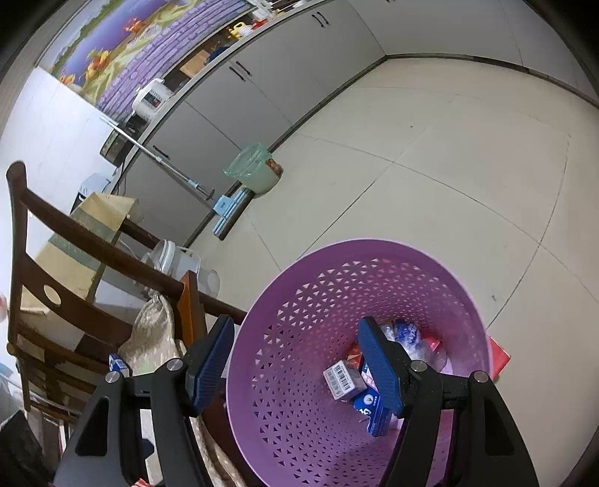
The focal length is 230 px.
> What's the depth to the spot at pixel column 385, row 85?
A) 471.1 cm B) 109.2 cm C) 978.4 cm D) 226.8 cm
B
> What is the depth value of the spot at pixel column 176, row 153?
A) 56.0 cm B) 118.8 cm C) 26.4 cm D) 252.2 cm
B
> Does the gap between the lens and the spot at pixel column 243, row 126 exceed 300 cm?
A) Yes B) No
B
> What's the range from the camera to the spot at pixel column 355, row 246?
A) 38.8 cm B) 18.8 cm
B
